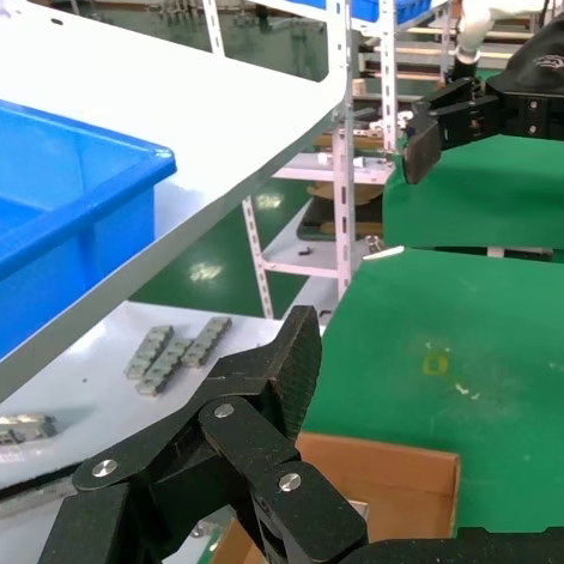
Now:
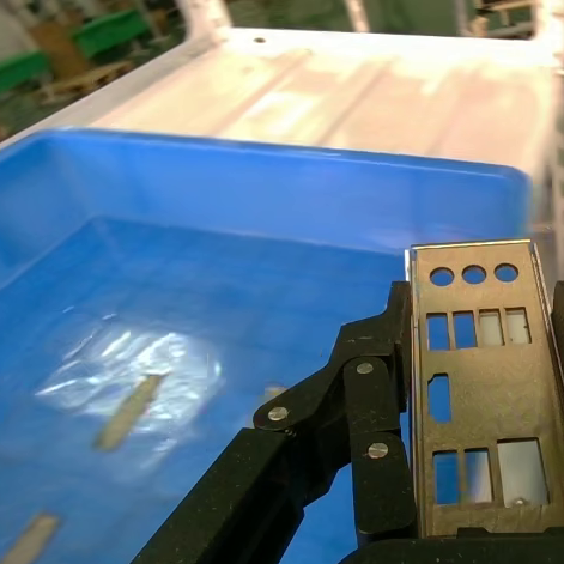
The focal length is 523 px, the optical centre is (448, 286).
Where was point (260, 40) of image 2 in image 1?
[57, 21]
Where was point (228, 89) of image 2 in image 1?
out of view
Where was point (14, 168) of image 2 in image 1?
out of view
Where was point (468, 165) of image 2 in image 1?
[122, 138]
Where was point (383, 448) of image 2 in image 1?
on the gripper
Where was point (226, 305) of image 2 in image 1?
out of view
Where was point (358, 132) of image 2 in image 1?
[107, 118]
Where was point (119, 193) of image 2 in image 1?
out of view
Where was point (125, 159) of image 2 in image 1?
out of view
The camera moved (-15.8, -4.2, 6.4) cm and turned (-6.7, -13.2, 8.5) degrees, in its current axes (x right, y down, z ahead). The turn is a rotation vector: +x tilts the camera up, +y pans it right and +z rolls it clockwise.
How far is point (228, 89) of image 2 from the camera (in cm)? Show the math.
In image 1: out of view, so can't triangulate
Depth by eye ≈ 60.3 cm
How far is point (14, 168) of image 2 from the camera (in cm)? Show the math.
In image 1: out of view, so can't triangulate
Depth by eye ≈ 34.2 cm
